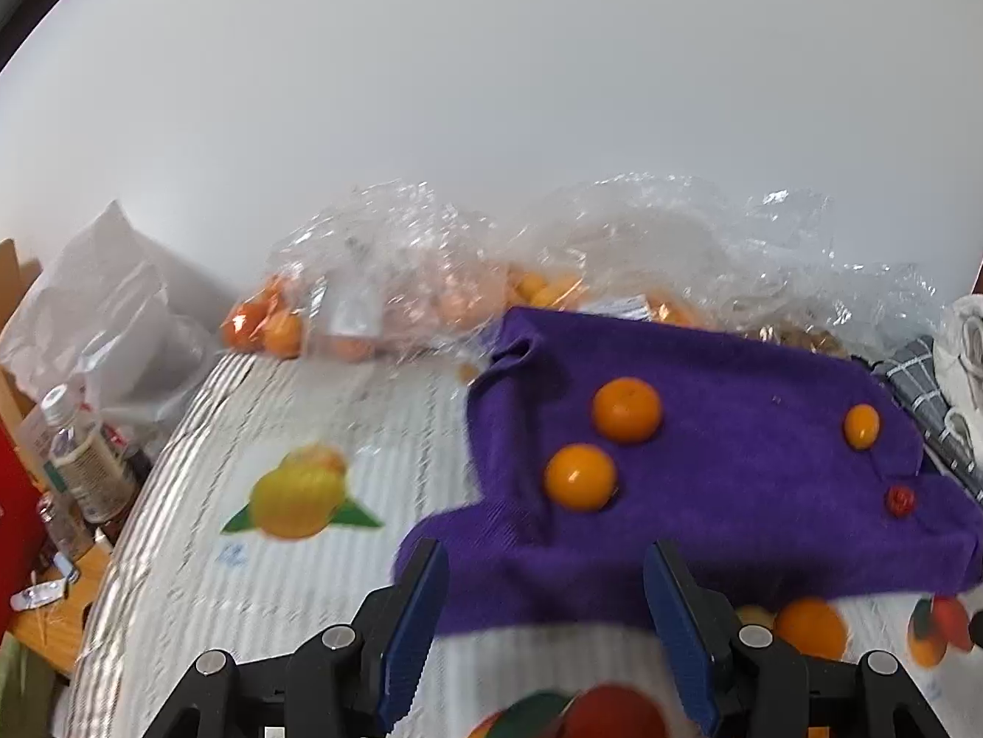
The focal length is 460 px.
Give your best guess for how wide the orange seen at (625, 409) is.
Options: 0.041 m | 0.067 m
0.041 m
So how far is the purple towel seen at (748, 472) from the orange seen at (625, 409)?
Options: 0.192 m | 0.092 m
0.092 m
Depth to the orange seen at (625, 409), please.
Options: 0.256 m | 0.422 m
0.256 m
